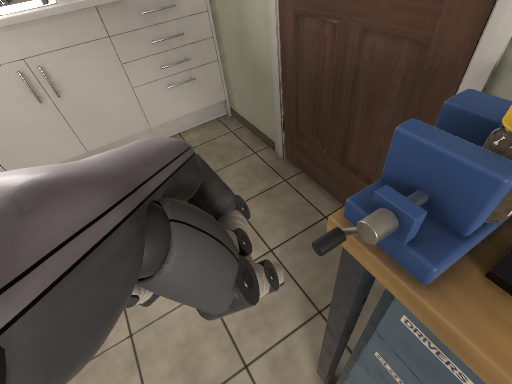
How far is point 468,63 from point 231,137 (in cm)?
148.5

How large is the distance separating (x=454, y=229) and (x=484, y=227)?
30mm

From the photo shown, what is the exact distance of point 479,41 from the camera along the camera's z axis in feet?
2.005

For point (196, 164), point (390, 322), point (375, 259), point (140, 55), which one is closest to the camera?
point (196, 164)

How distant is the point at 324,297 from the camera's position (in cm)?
107.7

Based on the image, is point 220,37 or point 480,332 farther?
point 220,37

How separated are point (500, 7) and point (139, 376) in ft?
4.730

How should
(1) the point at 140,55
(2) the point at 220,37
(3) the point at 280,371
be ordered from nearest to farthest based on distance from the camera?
1. (3) the point at 280,371
2. (1) the point at 140,55
3. (2) the point at 220,37

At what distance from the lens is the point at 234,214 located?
0.143 metres

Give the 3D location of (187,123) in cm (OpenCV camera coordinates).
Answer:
(-53.2, -53.2, 208.2)

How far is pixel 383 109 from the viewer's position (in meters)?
0.921

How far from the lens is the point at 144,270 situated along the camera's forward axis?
0.073 m

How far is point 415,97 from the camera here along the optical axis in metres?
0.801

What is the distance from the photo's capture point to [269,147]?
182.2 cm

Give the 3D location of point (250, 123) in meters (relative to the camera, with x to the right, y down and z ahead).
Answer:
(-0.040, -0.494, 1.933)

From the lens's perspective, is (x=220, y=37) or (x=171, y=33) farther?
(x=220, y=37)

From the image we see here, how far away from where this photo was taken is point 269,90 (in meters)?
1.507

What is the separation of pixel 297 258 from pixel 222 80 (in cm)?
141.4

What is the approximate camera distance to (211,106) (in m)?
2.107

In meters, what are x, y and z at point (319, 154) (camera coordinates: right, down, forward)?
(0.324, -0.192, 1.369)

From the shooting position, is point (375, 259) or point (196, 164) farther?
point (375, 259)

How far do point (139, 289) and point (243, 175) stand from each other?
1533 millimetres
